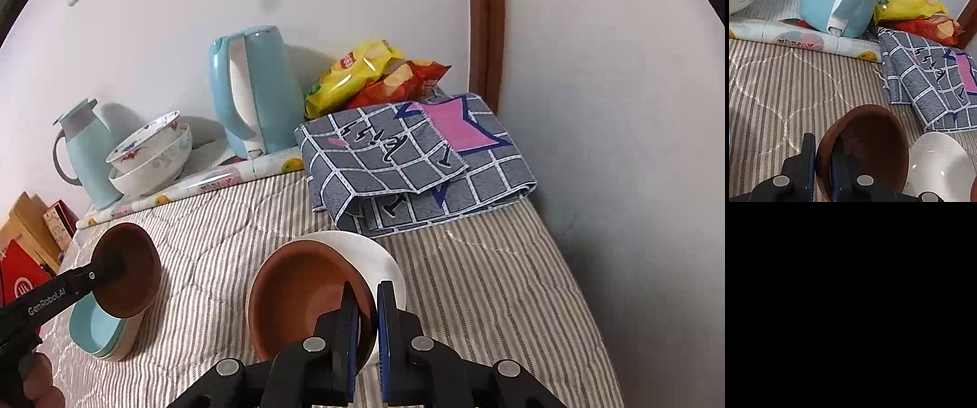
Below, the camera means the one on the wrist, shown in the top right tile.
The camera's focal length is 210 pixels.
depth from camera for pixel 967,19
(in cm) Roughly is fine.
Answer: The camera is 56 cm from pixel 967,19.
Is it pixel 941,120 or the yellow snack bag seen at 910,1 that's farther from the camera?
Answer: The yellow snack bag seen at 910,1 sits farther back.
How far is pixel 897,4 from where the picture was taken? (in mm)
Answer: The camera is 414 mm from pixel 897,4.
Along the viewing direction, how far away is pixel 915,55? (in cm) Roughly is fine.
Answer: Pixel 915,55 sits about 36 cm away.
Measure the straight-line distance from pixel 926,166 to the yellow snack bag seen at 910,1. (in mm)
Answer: About 343 mm, straight-line.
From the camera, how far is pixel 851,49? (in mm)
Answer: Close to 352 mm.
